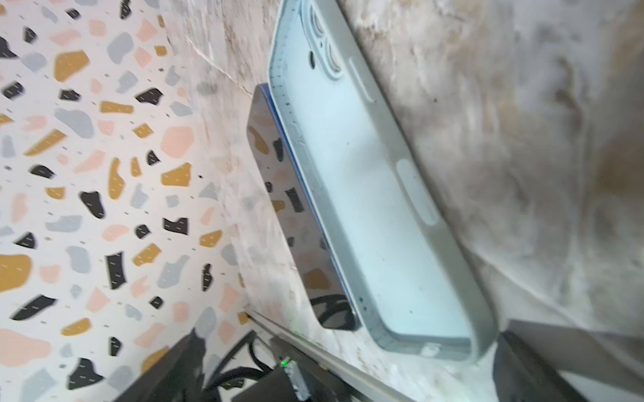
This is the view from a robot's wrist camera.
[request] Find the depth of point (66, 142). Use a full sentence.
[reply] The camera sees point (66, 142) at a depth of 0.559m.
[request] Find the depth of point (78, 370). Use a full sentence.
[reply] The camera sees point (78, 370) at a depth of 0.528m.
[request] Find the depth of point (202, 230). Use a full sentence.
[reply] The camera sees point (202, 230) at a depth of 0.607m.
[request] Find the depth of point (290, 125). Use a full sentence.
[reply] The camera sees point (290, 125) at a depth of 0.180m.
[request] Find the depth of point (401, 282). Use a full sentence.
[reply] The camera sees point (401, 282) at a depth of 0.130m.
